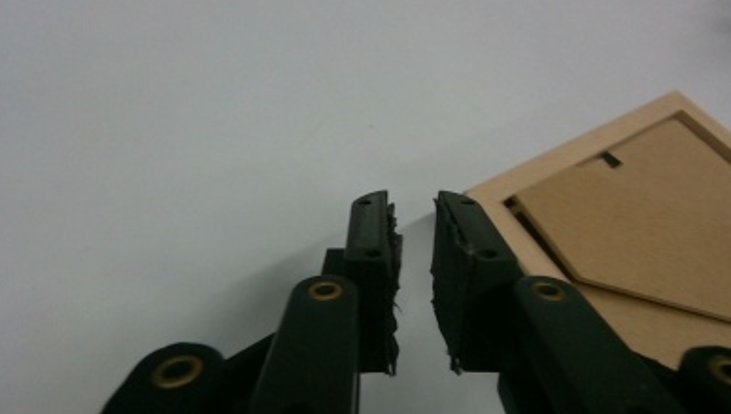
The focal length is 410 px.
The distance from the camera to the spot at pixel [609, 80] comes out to 218mm.
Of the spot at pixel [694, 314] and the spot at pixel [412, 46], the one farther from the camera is the spot at pixel [412, 46].
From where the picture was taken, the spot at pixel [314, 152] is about 169mm away.
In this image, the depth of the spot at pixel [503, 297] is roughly 75mm.
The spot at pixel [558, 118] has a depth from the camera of 198mm.
